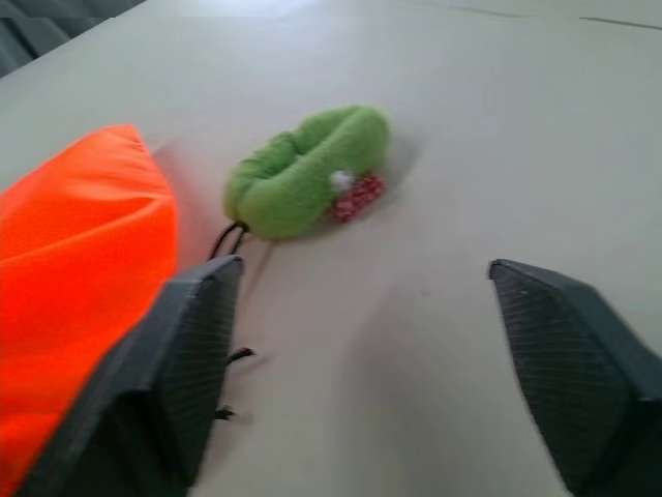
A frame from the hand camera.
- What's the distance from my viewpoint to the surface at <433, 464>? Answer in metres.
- ~0.093 m.
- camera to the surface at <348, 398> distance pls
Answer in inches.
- ~4.6 in.
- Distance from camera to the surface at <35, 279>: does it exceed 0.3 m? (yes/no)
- No.
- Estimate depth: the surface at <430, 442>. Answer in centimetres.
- ~9.7 cm.
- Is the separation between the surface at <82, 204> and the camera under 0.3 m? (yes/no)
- Yes.
